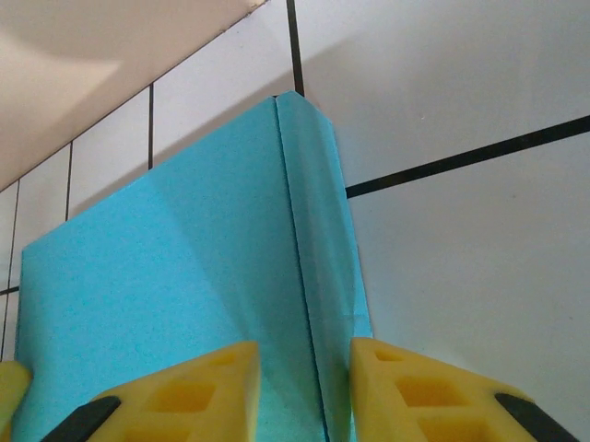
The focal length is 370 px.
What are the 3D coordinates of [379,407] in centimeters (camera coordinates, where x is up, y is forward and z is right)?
(-3.1, 6.1, 1.4)

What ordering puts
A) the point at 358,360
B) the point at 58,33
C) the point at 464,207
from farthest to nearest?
the point at 58,33
the point at 464,207
the point at 358,360

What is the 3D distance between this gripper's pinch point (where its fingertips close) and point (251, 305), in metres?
0.021

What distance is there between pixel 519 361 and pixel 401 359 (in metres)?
0.035

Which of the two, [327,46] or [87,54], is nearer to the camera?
[327,46]

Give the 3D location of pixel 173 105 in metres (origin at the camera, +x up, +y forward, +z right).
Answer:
(0.063, 0.192, -0.064)

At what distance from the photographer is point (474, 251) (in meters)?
0.098

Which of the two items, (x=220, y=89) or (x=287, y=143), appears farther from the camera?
(x=220, y=89)

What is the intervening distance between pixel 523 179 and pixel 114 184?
0.681 ft

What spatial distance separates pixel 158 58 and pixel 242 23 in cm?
5.3

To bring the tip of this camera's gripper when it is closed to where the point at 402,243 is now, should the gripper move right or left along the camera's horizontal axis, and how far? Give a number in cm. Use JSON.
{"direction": "right", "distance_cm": 3.0}

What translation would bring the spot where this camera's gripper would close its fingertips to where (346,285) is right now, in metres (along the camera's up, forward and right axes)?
(0.017, 0.012, 0.013)

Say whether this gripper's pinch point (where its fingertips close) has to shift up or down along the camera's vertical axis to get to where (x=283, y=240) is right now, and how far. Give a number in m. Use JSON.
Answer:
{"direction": "up", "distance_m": 0.030}

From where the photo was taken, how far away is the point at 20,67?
0.619 ft

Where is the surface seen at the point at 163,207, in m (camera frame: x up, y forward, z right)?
(0.006, 0.134, -0.048)

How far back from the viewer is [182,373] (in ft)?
0.239

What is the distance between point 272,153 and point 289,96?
0.76 inches

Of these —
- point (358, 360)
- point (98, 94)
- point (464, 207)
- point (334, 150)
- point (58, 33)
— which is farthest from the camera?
point (98, 94)

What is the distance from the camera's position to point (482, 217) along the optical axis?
0.098 meters

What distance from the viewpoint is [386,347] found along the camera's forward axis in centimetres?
8.3

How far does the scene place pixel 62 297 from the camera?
17.3 cm

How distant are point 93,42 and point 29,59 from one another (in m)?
0.038

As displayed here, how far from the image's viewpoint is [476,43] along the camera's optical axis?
0.345ft

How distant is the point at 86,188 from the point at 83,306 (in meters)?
0.108

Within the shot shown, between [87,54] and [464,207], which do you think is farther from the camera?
[87,54]

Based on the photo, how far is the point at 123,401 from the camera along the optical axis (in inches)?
2.47

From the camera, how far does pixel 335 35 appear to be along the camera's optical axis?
0.136m
